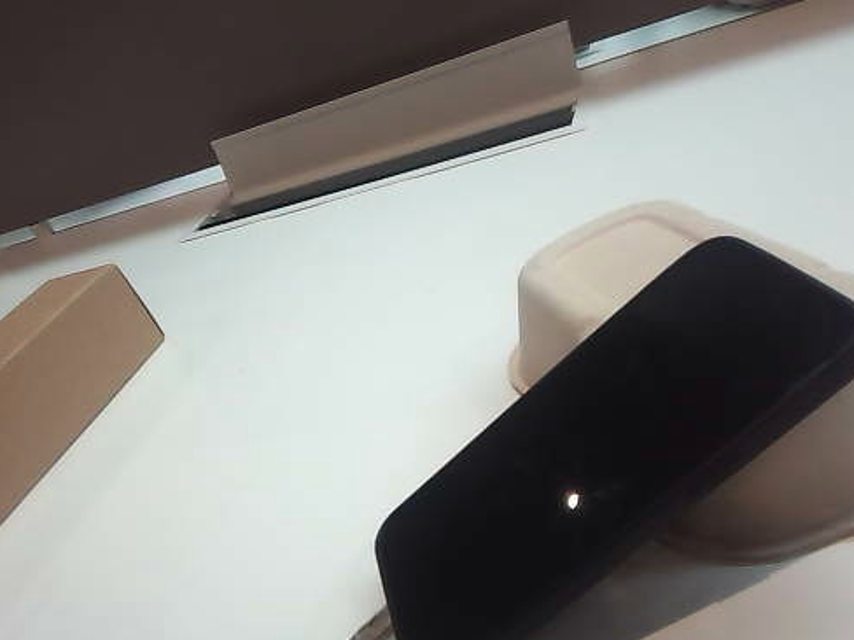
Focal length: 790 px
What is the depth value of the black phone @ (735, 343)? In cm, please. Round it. Depth: 23 centimetres.
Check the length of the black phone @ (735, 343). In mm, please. I make the black phone @ (735, 343) about 161 millimetres.
